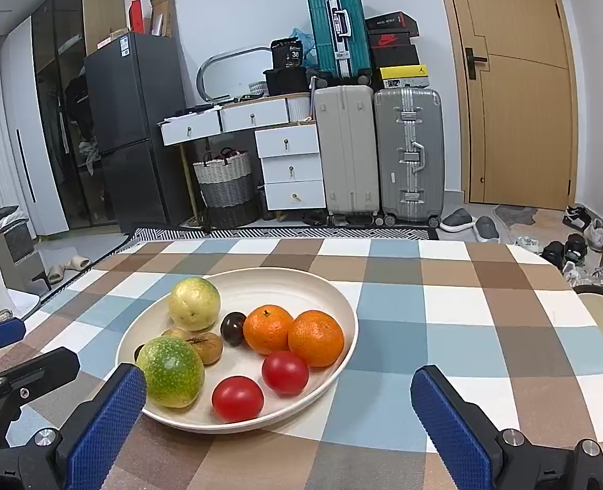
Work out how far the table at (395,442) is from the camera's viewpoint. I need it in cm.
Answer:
15.7 cm
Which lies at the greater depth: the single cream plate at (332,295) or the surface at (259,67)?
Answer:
the surface at (259,67)
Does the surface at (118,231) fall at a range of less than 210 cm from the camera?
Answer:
no
